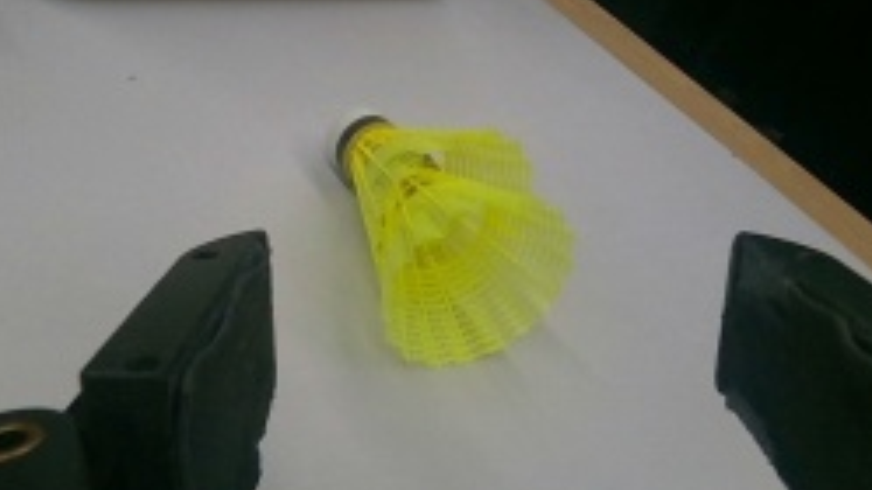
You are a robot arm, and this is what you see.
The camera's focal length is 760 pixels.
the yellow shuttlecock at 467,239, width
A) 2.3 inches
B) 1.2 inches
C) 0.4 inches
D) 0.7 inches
A

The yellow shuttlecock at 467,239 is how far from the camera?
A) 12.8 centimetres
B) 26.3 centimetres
B

